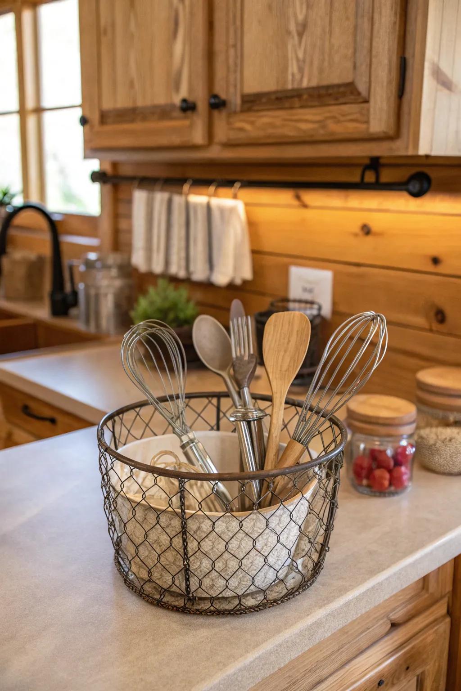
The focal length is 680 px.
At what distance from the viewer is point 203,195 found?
6.16 ft

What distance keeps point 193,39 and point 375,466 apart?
0.93m

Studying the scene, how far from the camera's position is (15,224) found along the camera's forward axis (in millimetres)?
3004

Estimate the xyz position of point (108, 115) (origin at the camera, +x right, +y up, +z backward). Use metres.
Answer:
(-0.30, 0.56, -1.67)

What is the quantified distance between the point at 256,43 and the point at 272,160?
301 millimetres

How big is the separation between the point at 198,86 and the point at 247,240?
44 cm

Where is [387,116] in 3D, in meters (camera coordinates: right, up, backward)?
(0.25, 0.36, -1.08)

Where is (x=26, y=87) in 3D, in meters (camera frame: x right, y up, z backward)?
(-0.85, 1.07, -2.83)

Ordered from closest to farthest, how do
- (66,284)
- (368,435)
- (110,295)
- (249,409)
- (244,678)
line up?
1. (244,678)
2. (249,409)
3. (368,435)
4. (110,295)
5. (66,284)

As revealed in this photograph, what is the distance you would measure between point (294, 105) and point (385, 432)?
61 centimetres

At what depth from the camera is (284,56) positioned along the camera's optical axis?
48.1 inches

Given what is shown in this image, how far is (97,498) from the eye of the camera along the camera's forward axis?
0.97m

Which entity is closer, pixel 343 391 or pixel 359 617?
pixel 359 617

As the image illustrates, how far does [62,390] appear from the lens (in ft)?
4.94

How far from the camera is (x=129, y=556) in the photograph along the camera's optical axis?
0.76 metres

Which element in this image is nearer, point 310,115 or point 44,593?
point 44,593

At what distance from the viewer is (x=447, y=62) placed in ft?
3.55

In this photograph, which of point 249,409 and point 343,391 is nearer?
point 249,409

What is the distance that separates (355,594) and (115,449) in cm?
36

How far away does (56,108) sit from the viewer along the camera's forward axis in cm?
274

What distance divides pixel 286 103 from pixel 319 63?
10cm

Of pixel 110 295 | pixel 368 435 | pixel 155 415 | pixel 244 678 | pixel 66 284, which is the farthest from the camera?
pixel 66 284

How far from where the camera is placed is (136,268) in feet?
7.09
